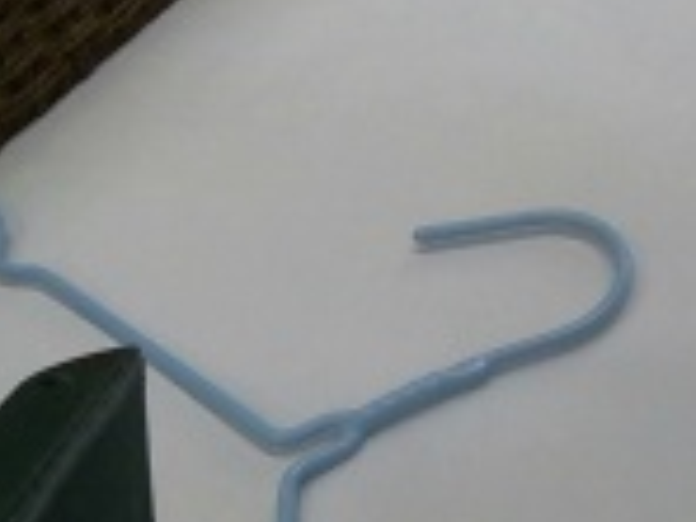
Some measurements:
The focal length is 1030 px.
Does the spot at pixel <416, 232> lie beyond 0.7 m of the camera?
Nope.

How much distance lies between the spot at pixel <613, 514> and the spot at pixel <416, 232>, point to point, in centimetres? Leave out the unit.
11

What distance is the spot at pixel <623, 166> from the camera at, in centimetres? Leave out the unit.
28

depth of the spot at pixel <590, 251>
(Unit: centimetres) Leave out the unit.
26

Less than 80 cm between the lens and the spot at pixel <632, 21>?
Yep.

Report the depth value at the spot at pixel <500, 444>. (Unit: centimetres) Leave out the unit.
22

